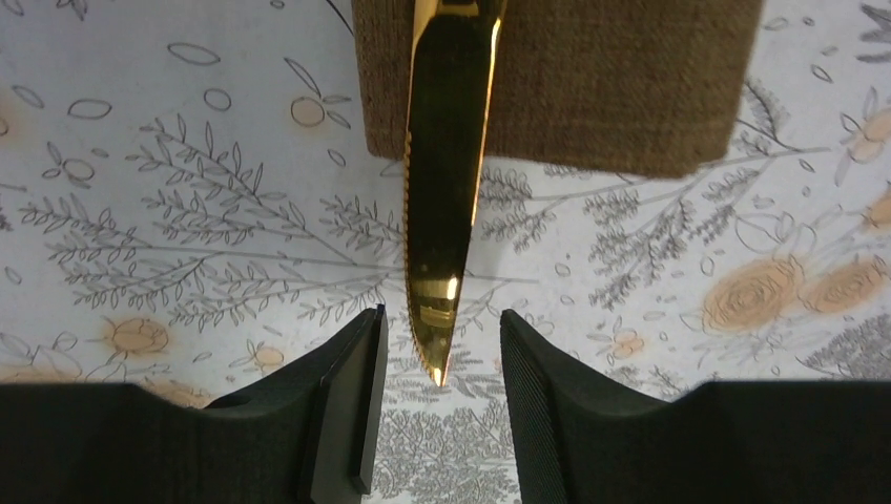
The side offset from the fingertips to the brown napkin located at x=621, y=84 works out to 1.4 inches right.
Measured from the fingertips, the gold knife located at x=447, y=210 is 2.0 inches away.
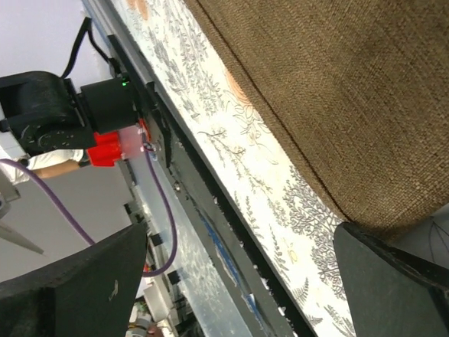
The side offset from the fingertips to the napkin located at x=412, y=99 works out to 1.9 inches right.
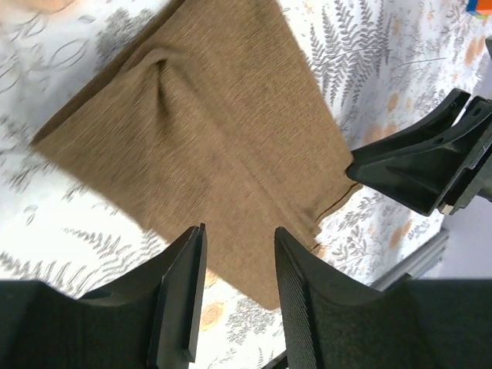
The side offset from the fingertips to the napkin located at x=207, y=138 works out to 0.8 inches left.
